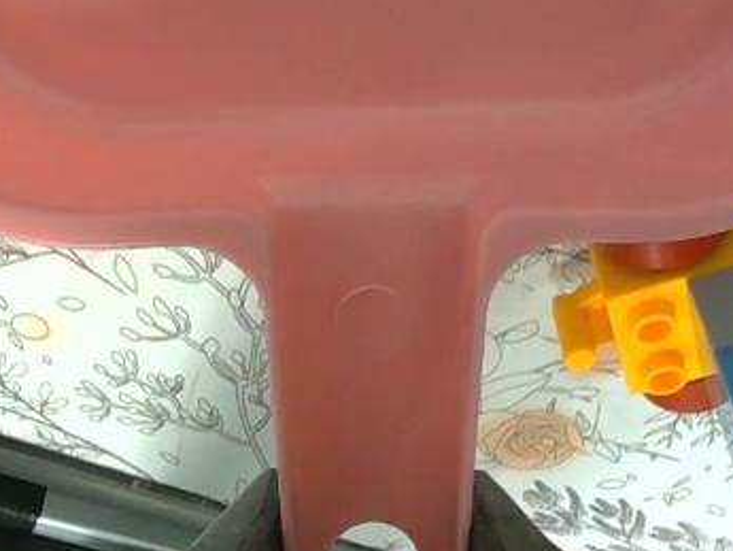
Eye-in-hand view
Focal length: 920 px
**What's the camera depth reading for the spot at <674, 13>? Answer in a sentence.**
From the viewpoint of this photo, the spot at <674, 13> is 12.9 centimeters away.

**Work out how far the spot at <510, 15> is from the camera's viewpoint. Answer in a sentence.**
In camera coordinates, the spot at <510, 15> has a depth of 13.0 centimeters.

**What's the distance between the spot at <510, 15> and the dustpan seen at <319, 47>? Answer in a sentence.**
The straight-line distance between the spot at <510, 15> and the dustpan seen at <319, 47> is 2.7 centimeters.

